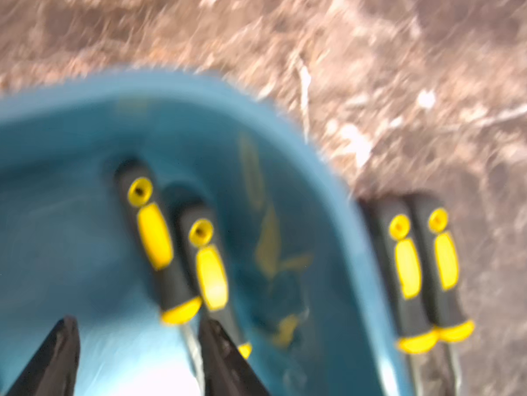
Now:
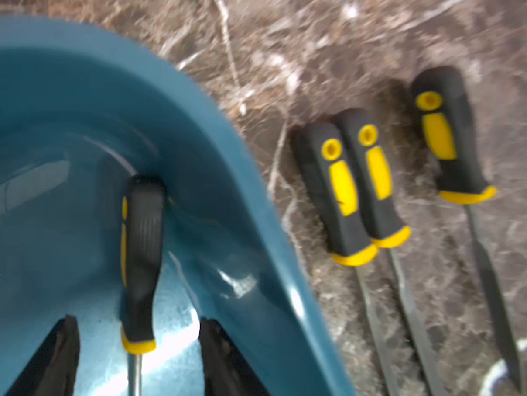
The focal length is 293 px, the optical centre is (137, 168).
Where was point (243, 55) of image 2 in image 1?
[319, 120]
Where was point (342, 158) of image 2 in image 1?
[409, 238]
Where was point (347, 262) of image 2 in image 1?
[404, 345]
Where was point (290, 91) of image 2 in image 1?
[360, 162]
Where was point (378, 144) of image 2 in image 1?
[447, 231]
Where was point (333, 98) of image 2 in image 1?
[402, 176]
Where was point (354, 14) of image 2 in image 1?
[430, 101]
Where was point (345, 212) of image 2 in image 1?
[406, 294]
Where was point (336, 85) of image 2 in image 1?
[405, 164]
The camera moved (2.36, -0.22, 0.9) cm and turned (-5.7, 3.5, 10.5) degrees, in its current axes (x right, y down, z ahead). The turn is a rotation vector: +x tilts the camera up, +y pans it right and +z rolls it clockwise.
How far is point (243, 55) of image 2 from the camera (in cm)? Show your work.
In image 1: (319, 120)
Lens distortion: small, but non-square pixels can throw off triangulation
Estimated depth ~ 13.1 cm
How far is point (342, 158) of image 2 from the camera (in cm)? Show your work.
In image 1: (409, 238)
Lens distortion: small
Without the rotation = (409, 238) rotated by (5.7, -3.5, -10.5) degrees = (380, 159)
Parallax in x = 380 - 342 = 38 px
Pixels from centre = 380 - 137 = 243 px
Depth = (focal length * move right - pixels from centre * move ahead) / parallax = (293 * 2.36 - 243 * 0.9) / 38 = (691.48 - 218.7) / 38 = 472.78 / 38 = 12.4 cm
